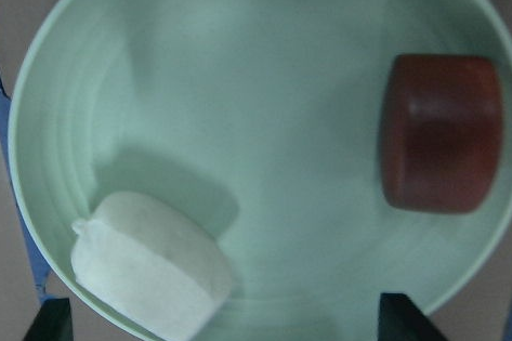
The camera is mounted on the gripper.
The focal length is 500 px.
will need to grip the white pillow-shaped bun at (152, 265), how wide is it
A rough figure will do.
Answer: approx. 0.06 m
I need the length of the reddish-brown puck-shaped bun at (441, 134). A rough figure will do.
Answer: approx. 0.06 m
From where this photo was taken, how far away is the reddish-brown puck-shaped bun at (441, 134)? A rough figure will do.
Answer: approx. 0.17 m
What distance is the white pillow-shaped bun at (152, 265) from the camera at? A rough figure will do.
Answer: approx. 0.19 m
